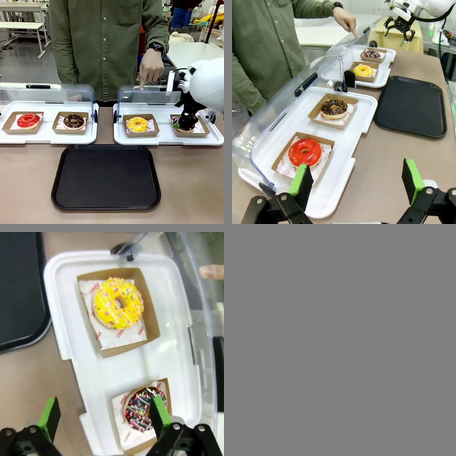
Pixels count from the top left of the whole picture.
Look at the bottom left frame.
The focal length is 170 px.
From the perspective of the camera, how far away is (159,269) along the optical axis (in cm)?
31.2

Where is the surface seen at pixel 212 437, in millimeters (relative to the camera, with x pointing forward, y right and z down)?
(72, 55, 52)

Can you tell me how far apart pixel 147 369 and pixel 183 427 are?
21.0 centimetres

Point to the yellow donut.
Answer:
(118, 303)

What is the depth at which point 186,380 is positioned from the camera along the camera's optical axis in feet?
1.029

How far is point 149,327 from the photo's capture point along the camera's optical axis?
0.292 metres

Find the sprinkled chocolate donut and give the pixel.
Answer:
[143,409]

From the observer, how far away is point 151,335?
0.954 ft

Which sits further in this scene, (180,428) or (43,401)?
(43,401)

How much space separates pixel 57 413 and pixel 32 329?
183mm

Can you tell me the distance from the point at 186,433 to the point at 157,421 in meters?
0.030

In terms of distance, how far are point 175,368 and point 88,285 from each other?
22.1 cm

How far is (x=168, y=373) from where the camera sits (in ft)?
1.004

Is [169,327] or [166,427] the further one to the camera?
[169,327]

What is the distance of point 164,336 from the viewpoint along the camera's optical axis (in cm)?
30.8

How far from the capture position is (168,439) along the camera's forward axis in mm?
78

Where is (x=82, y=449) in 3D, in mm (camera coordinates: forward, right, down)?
(273, -56, 197)

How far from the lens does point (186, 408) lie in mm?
311

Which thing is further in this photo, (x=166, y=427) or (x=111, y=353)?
(x=111, y=353)
